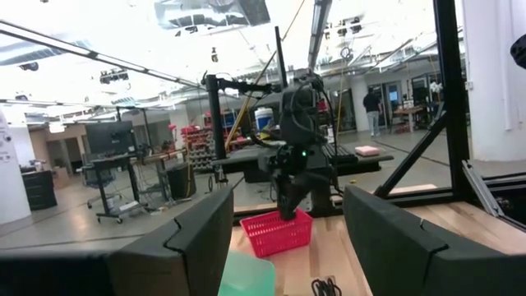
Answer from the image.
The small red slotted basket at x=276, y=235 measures 0.141 metres across.
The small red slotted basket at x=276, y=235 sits 0.572 metres from the camera.
